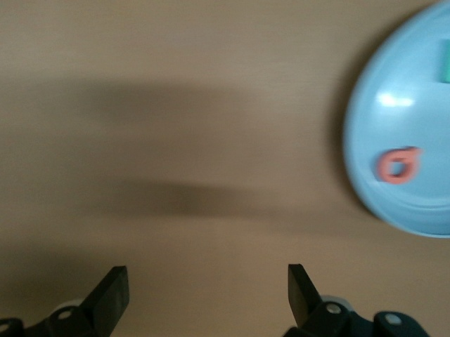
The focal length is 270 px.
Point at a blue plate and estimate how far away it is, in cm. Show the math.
Location: (397, 122)
Edges: (396, 31), (396, 226)
Size in the image = 226 - 31 = 195 px
Physical size ≈ 16.1 cm
Distance from the camera = focal length · physical size / size in the image = 270 · 16.1 / 195 = 22.3 cm
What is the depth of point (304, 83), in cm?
22.9
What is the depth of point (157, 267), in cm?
27.6
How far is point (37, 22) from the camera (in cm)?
21.5
